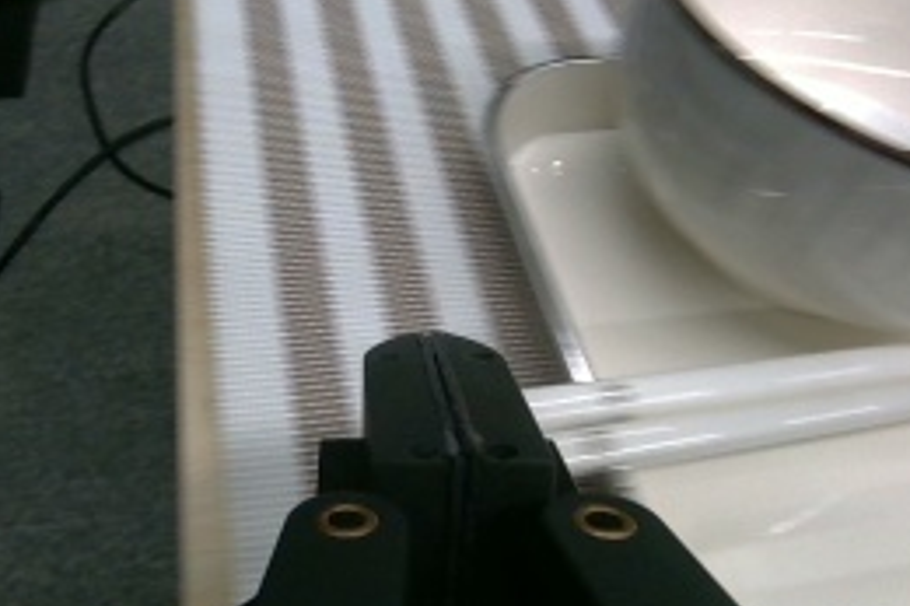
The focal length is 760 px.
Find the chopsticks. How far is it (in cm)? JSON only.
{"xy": [827, 397], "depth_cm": 15.9}
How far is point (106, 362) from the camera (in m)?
0.952
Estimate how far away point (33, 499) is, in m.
0.849
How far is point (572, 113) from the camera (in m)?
0.202
